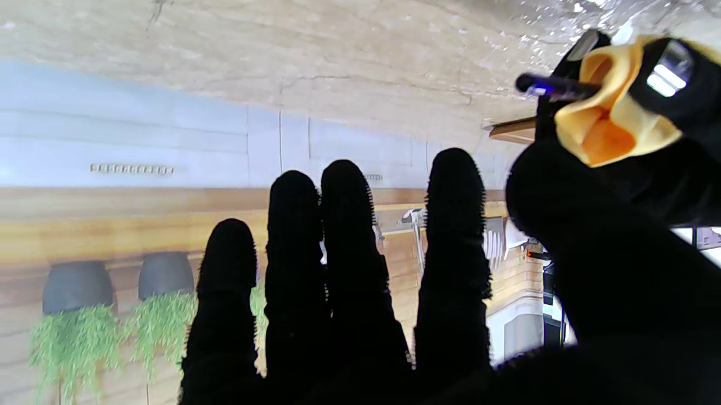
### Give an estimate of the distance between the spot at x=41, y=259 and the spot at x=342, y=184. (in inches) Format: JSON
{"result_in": 15.0}

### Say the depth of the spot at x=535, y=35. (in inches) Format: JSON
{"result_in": 8.6}

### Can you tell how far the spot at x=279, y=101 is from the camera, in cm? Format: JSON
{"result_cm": 40.0}

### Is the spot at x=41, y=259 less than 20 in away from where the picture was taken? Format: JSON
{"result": true}

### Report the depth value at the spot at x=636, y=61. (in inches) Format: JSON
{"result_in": 4.3}

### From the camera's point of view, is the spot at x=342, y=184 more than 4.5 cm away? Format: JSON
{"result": true}

